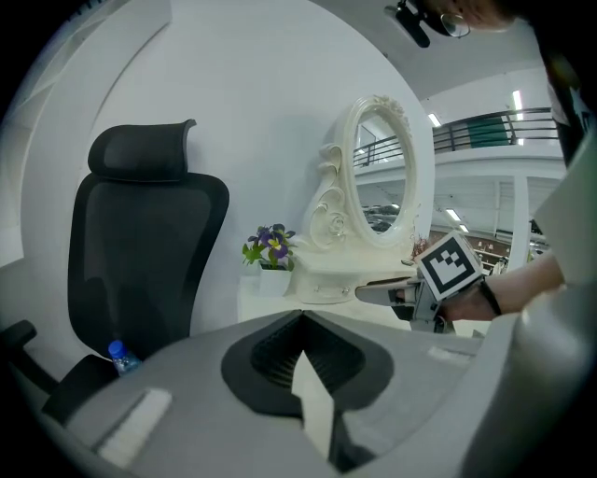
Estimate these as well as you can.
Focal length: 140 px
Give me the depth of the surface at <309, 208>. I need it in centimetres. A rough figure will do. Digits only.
39
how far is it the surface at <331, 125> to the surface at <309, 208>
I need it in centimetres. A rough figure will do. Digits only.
35
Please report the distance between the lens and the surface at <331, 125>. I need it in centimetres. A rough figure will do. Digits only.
43
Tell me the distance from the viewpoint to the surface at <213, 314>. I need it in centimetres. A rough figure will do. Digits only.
38
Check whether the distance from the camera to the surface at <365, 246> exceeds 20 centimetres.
yes
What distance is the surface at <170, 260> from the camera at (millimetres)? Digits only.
222
